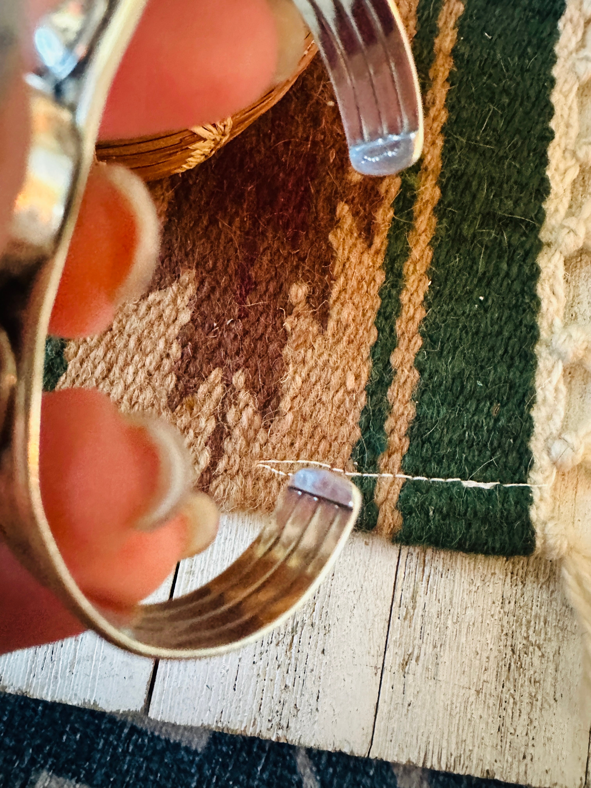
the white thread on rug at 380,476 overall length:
0.085 metres.
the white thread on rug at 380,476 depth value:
0.284 metres.
